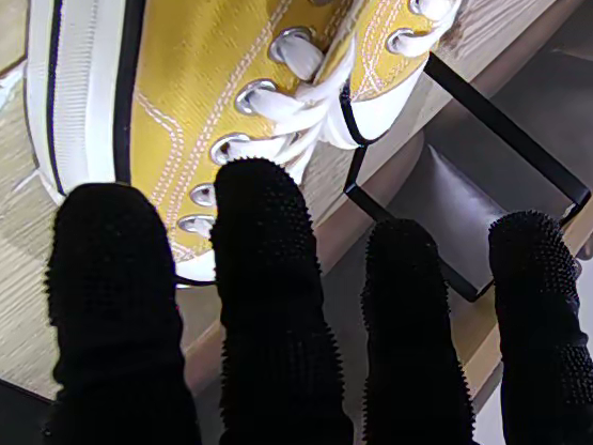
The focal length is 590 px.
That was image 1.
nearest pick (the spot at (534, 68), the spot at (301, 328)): the spot at (301, 328)
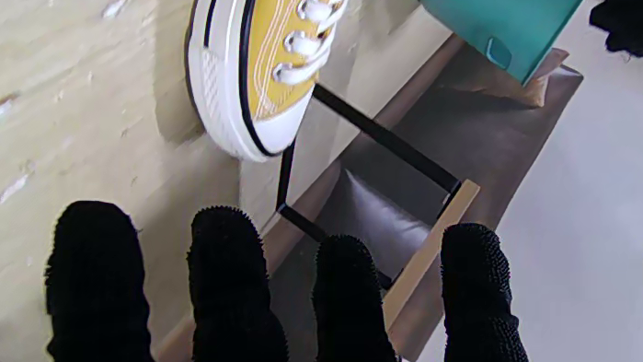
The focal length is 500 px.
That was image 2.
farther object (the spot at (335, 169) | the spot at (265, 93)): the spot at (335, 169)
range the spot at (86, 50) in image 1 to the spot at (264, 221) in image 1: 0.071 m
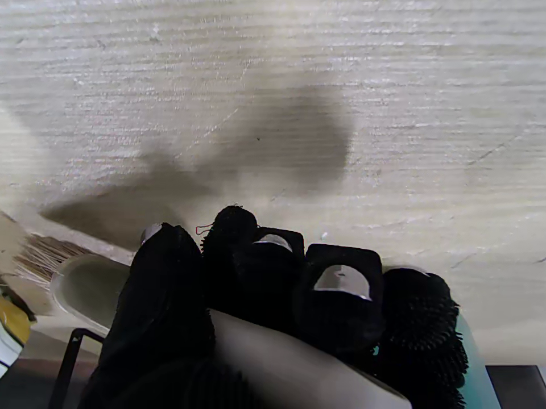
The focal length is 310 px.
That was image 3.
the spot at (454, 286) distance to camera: 0.242 m
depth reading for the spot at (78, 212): 0.155 m
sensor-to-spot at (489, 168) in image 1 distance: 0.584 m
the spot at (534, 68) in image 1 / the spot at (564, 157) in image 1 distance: 0.111 m
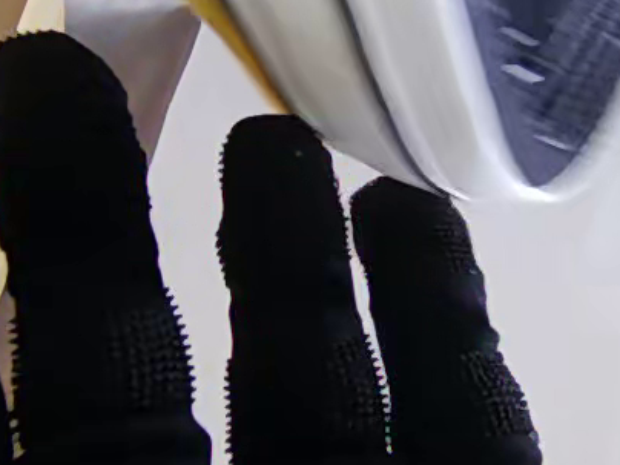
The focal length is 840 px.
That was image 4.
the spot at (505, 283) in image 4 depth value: 0.521 m
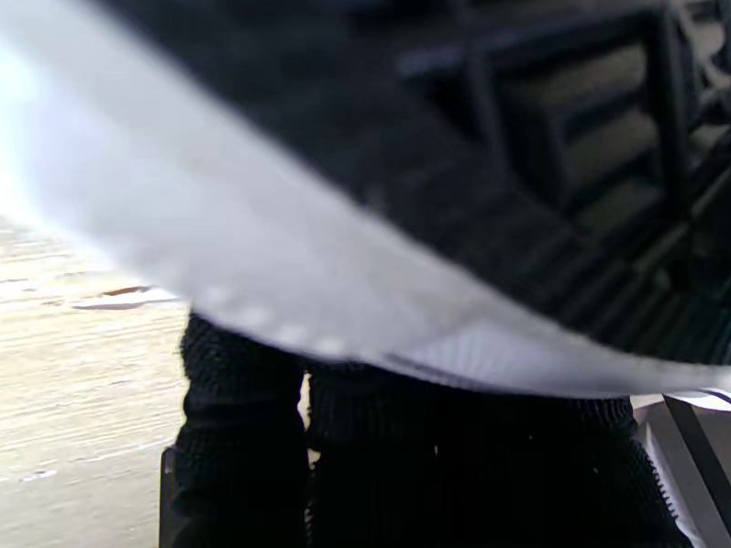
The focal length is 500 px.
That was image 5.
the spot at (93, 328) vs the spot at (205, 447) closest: the spot at (205, 447)
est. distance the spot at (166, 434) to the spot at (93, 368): 0.077 m
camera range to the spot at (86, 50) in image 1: 0.142 m
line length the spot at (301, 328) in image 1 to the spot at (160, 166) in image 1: 0.088 m
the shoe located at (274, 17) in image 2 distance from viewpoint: 0.237 m
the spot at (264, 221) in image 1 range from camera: 0.097 m
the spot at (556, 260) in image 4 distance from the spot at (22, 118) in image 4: 0.476 m
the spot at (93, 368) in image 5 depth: 0.197 m
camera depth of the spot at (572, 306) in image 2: 0.566 m
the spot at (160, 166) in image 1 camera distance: 0.164 m
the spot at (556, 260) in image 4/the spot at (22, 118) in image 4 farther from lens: the spot at (556, 260) in image 4
